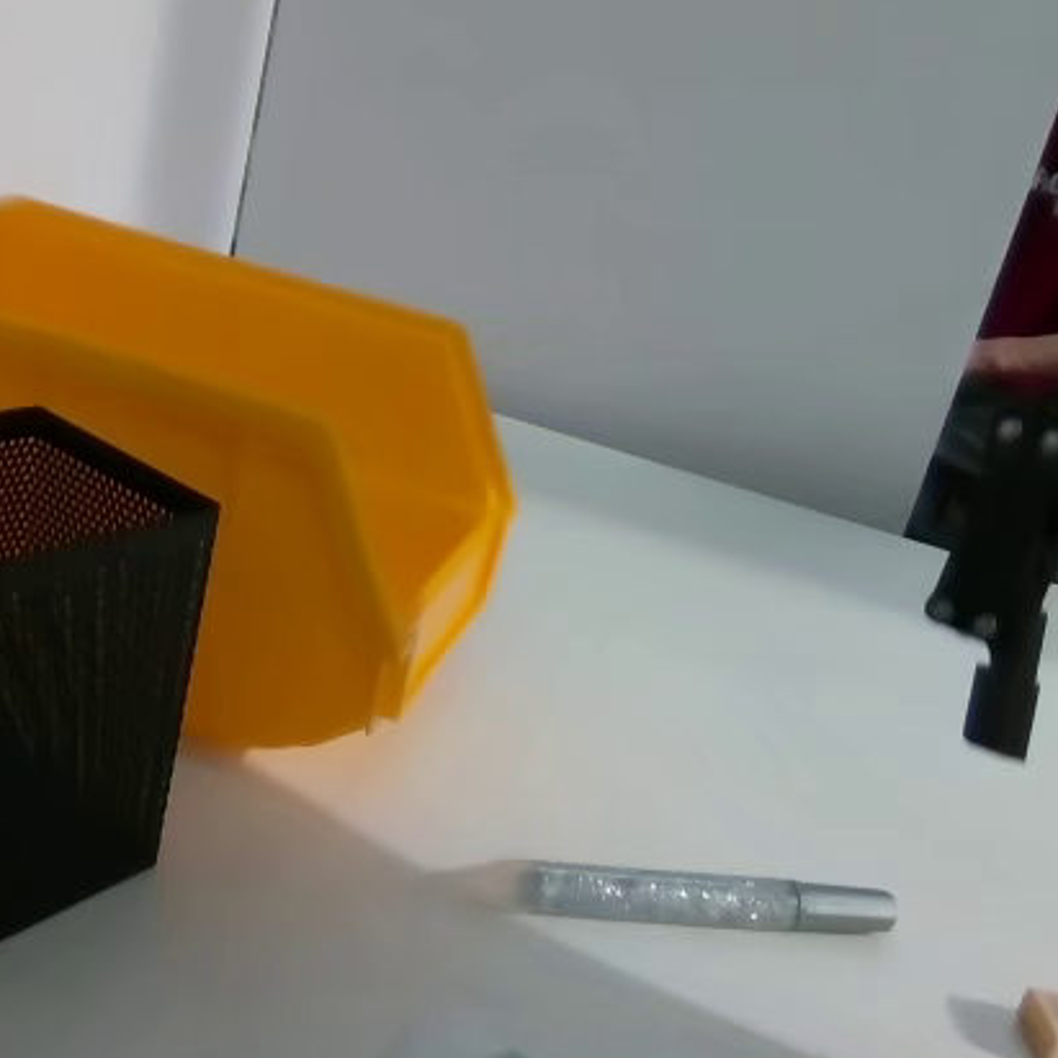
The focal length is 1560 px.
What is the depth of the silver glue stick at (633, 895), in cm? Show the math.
True size ~ 13.5 cm
Edges: (441, 881), (898, 915)
Apparent size = sqrt((898 - 441)**2 + (915 - 881)**2) = 458 px
Depth = focal length * true size / apparent size = 1560 * 13.5 / 458 = 46.0 cm
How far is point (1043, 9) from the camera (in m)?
0.733
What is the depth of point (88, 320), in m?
0.586
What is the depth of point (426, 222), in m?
0.861
